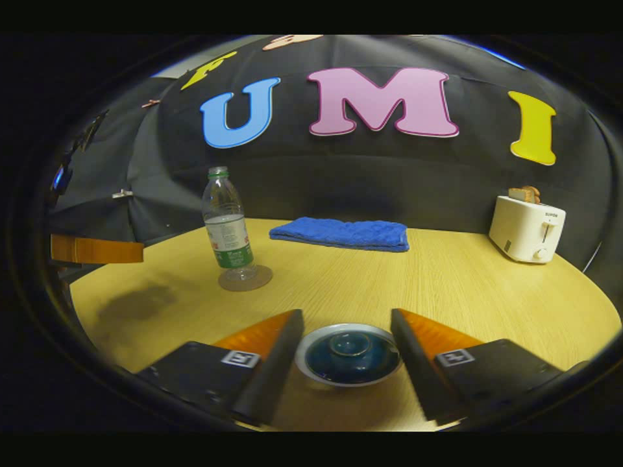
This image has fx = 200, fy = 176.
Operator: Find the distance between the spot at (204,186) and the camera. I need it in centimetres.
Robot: That's 67.6 centimetres.
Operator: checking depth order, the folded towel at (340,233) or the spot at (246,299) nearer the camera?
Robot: Going with the spot at (246,299).
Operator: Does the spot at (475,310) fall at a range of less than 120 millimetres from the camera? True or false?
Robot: false
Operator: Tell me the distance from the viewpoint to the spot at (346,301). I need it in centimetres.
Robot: 23.8 centimetres.
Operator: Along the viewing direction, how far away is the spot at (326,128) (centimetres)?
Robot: Approximately 41.3 centimetres.
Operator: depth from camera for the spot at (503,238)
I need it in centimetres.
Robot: About 25.9 centimetres from the camera.
